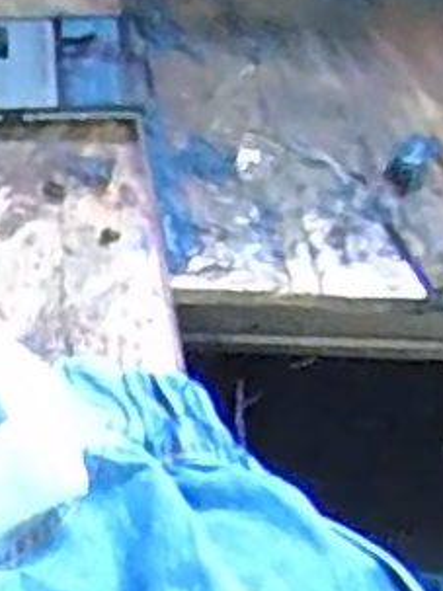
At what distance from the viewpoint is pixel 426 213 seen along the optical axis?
607 mm

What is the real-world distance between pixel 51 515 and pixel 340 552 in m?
0.105

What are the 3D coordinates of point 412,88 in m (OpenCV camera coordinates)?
(0.112, -0.122, 0.686)

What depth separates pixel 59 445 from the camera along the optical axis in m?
0.405

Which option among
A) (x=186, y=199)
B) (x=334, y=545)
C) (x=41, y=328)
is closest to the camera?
(x=334, y=545)

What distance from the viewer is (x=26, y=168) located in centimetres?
54.5

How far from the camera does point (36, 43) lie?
591mm

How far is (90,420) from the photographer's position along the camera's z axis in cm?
42.9

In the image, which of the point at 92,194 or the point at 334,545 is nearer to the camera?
the point at 334,545

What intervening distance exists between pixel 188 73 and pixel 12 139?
133mm

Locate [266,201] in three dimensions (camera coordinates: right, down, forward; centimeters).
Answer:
(2.3, -4.8, 59.8)

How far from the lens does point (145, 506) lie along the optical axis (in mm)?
425

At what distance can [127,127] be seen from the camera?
571mm

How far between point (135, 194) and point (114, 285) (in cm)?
5.9

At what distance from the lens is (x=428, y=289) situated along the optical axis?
0.572 meters

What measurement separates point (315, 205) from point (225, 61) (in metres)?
0.119

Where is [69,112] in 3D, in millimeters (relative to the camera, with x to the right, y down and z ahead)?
(-75, -91, 562)

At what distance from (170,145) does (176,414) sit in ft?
0.645

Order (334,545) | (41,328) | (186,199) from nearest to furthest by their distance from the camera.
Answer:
1. (334,545)
2. (41,328)
3. (186,199)

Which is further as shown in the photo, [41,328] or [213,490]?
[41,328]

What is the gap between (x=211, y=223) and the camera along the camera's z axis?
577mm

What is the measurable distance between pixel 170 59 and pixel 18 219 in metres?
0.174
